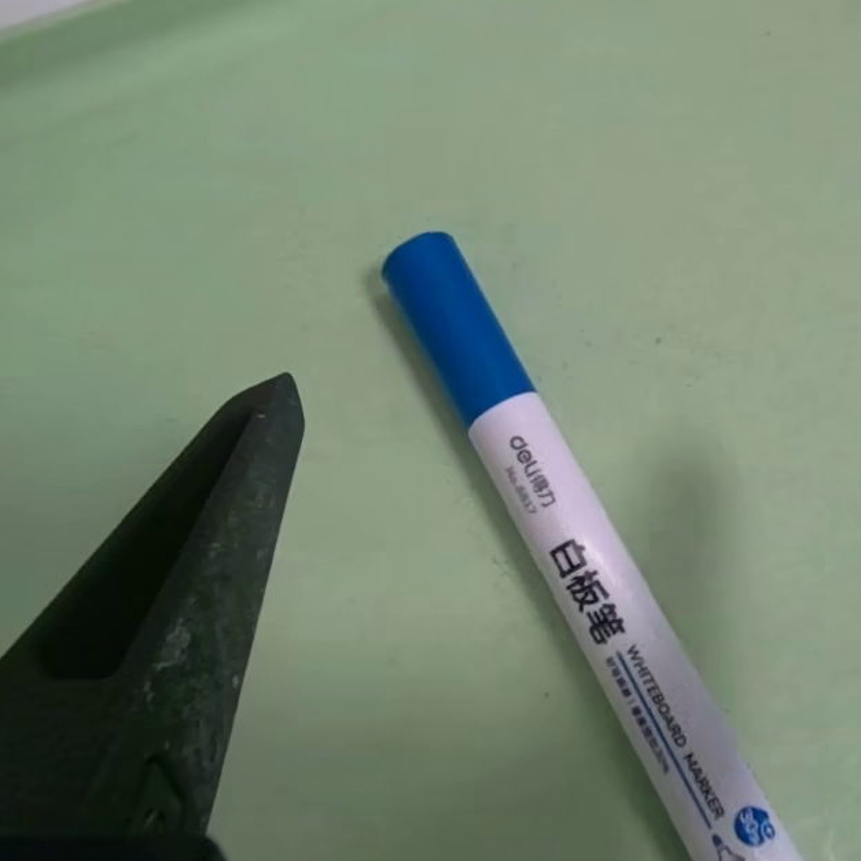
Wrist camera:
Sweeping your eyes across from the right edge, would the green tray at (832, 172) be seen before or after the midpoint?
before
In an unaltered print of this photo, which half, right or left, should you tell a friend to check for the part of the green tray at (832, 172)?
right
